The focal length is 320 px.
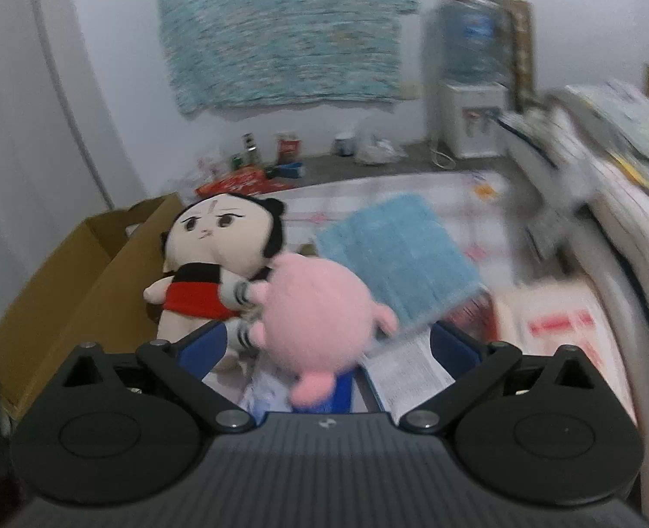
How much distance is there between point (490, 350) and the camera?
3.47 inches

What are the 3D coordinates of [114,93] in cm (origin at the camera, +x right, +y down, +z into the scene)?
(-98.4, -78.8, 111.8)

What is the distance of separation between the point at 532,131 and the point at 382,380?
1.207ft

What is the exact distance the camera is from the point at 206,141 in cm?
173.5

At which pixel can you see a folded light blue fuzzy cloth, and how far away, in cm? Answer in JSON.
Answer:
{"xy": [401, 261], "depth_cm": 29.3}

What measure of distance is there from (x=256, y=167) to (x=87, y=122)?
0.953m

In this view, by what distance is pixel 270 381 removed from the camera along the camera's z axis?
0.750ft

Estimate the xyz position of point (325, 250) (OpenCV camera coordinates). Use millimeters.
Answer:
(1, -14, 342)

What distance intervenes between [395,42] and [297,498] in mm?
1631

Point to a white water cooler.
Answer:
(470, 114)

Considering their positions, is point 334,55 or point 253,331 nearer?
point 253,331

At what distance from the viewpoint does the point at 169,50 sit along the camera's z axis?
1.371 m

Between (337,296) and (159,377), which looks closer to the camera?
(159,377)

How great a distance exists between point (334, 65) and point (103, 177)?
4.281ft

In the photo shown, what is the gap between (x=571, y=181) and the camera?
0.232 metres

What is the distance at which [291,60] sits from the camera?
54.33 inches

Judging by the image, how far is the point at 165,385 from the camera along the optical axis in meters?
0.069

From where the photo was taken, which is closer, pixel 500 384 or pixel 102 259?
pixel 500 384

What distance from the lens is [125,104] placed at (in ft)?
3.928

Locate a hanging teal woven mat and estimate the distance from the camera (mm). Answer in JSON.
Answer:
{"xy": [284, 40], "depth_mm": 1308}
